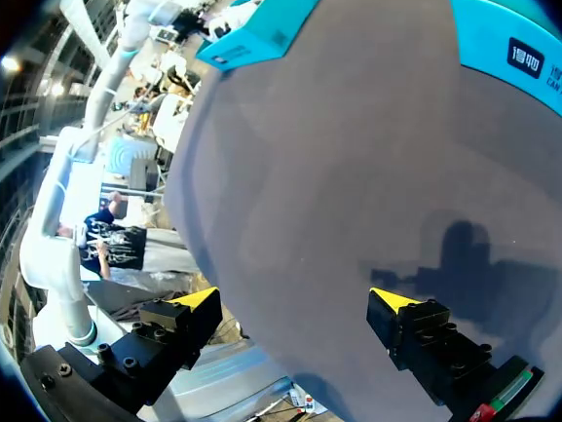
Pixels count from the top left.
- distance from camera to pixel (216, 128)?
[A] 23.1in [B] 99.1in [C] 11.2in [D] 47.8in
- A
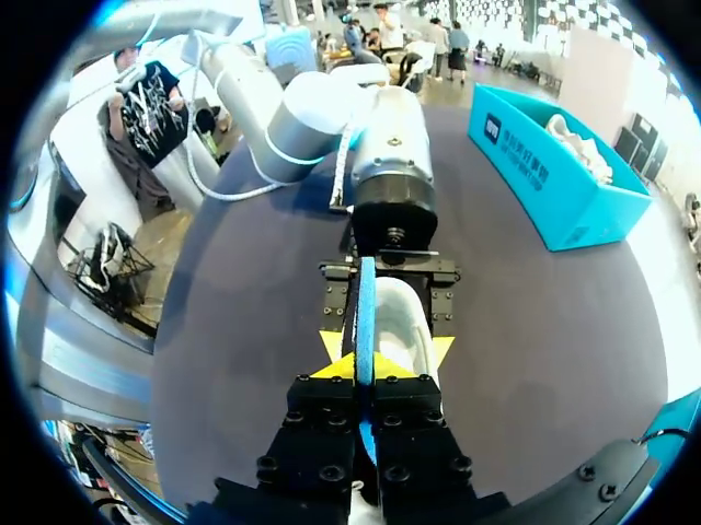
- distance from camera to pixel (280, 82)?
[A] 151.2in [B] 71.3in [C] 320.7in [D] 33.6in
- B
